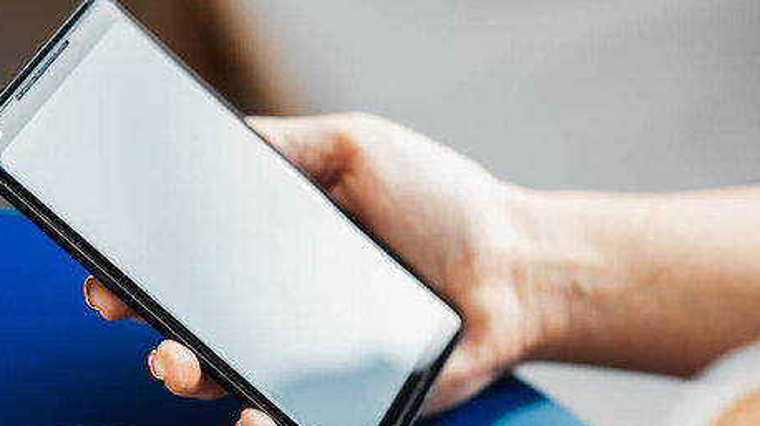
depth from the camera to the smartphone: 39 centimeters
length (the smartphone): 14 centimeters
